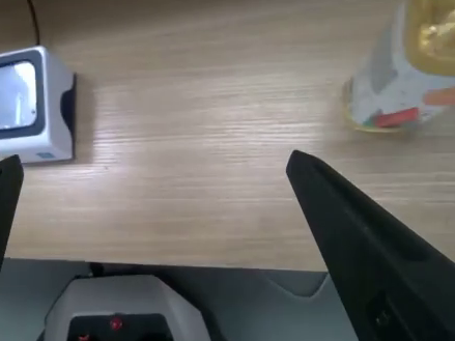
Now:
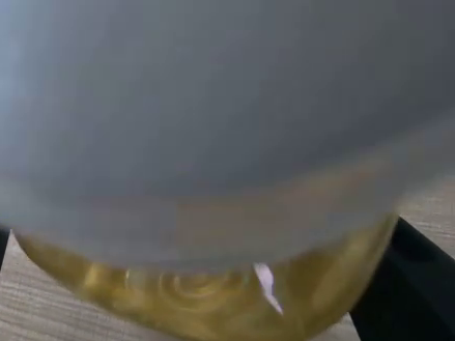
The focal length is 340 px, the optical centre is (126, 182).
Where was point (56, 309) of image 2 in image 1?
[278, 182]
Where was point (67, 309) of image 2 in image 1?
[285, 180]
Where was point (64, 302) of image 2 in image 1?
[282, 177]
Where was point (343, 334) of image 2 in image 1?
out of view
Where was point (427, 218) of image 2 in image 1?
out of view
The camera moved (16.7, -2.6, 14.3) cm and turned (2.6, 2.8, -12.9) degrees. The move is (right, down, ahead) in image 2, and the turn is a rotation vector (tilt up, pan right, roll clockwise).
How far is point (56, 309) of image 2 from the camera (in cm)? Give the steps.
In image 1: (278, 182)
Lens distortion: small
With the camera's turn undone = (278, 182) rotated by (-2.6, -2.8, 12.9) degrees = (254, 229)
Parallax in x = 254 − 56 = 198 px
Pixels from centre = 254 − 126 = 128 px
Depth = (focal length × move right − pixels from centre × move ahead) ÷ parallax = (340 × 16.7 − 128 × 14.3) ÷ 198 = (5678 − 1830.4) ÷ 198 = 3847.6 ÷ 198 = 19.4 cm
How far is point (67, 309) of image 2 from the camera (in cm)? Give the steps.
In image 1: (285, 180)
Lens distortion: small
With the camera's turn undone = (285, 180) rotated by (-2.6, -2.8, 12.9) degrees = (261, 228)
Parallax in x = 261 − 67 = 194 px
Pixels from centre = 261 − 126 = 135 px
Depth = (focal length × move right − pixels from centre × move ahead) ÷ parallax = (340 × 16.7 − 135 × 14.3) ÷ 194 = (5678 − 1930.5) ÷ 194 = 3747.5 ÷ 194 = 19.3 cm
